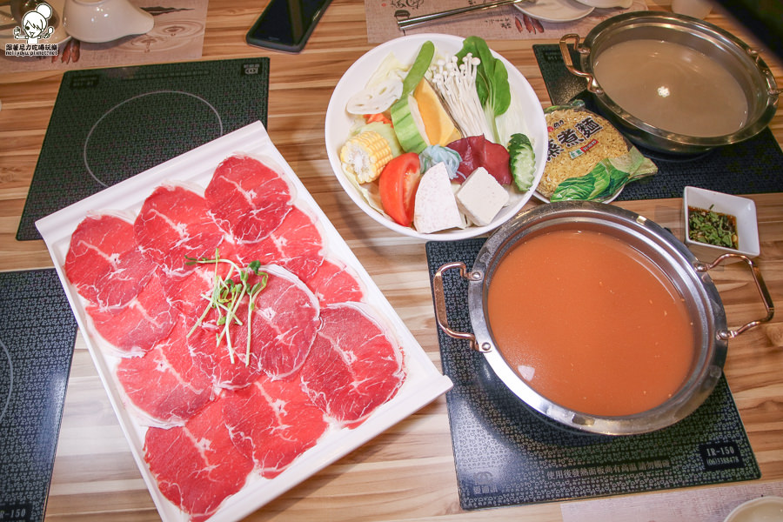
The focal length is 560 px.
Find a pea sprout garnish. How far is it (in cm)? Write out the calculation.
Pixel: (230, 298)
Opposite edges: (230, 259), (231, 363)
Span in pixels = sqrt((231 - 230)^2 + (363 - 259)^2) = 104 px
Actual span ≈ 9.6 cm
Distance from the camera = focal length * actual span / span in pixels = 560 * 9.6 / 104 = 51.7 cm
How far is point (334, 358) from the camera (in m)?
0.511
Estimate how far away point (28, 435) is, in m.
0.504
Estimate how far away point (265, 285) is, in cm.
52.9
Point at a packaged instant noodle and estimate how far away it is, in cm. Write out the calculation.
Pixel: (587, 157)
Opposite edges: (546, 126), (633, 180)
Span in pixels = sqrt((633 - 546)^2 + (180 - 126)^2) = 102 px
Actual span ≈ 11.0 cm
Distance from the camera = focal length * actual span / span in pixels = 560 * 11.0 / 102 = 60.4 cm
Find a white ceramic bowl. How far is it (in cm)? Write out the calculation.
Pixel: (407, 56)
Opposite edges: (332, 97), (545, 161)
Span in pixels = sqrt((545 - 332)^2 + (161 - 97)^2) = 222 px
Actual span ≈ 22.6 cm
Distance from the camera = focal length * actual span / span in pixels = 560 * 22.6 / 222 = 57.0 cm
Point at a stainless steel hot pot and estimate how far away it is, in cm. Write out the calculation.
Pixel: (642, 243)
Opposite edges: (438, 269), (770, 318)
Span in pixels = sqrt((770 - 438)^2 + (318 - 269)^2) = 336 px
Actual span ≈ 28.7 cm
Distance from the camera = focal length * actual span / span in pixels = 560 * 28.7 / 336 = 47.8 cm
